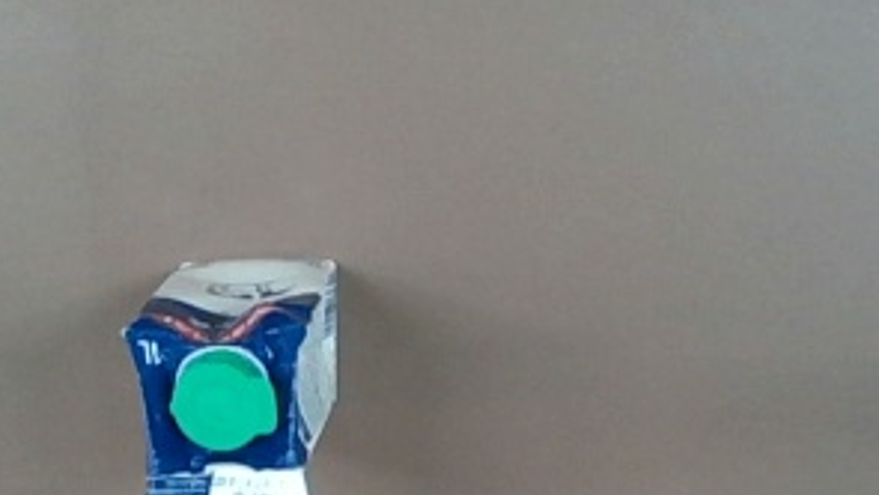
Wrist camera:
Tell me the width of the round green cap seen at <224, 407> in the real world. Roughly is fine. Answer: 3 centimeters or so.
